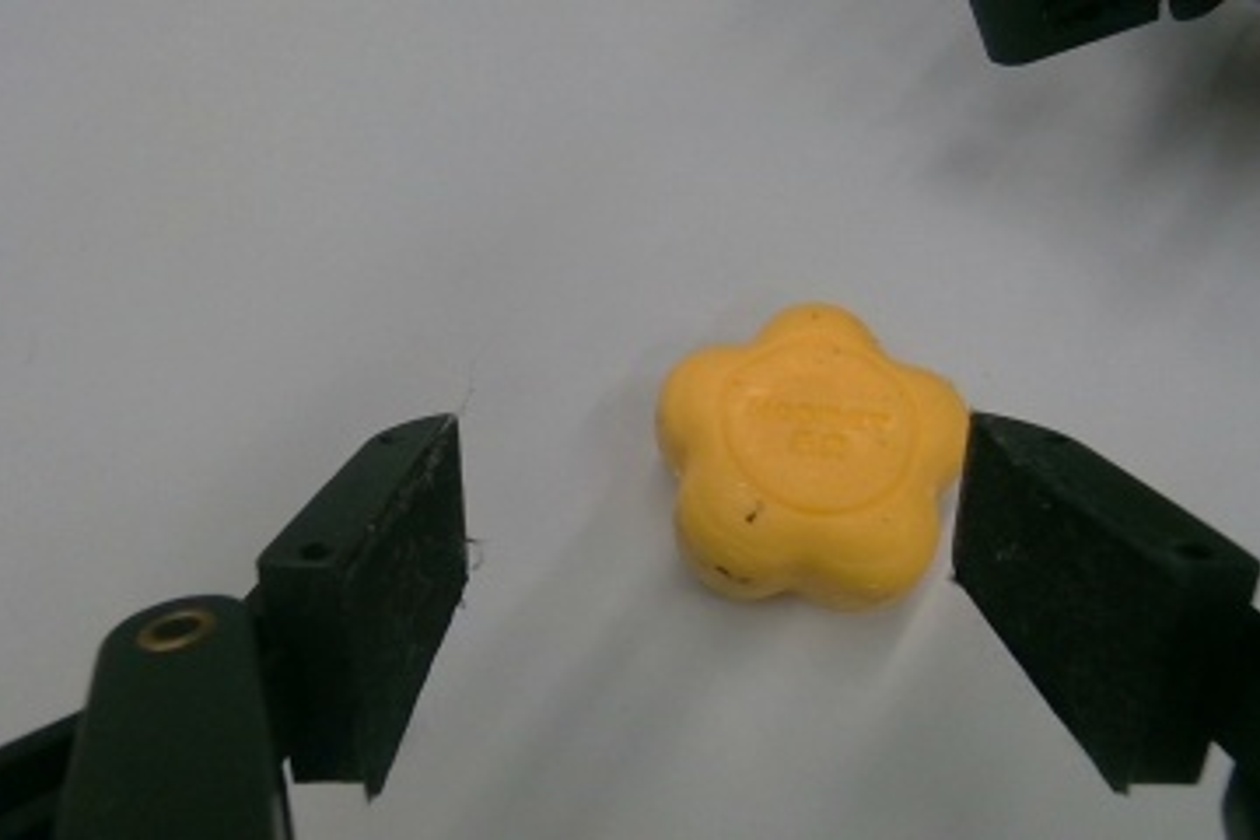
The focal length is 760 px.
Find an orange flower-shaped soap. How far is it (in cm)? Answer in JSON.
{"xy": [810, 456], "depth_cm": 14.6}
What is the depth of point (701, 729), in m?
0.156
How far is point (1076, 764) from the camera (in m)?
0.150
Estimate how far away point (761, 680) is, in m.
0.160
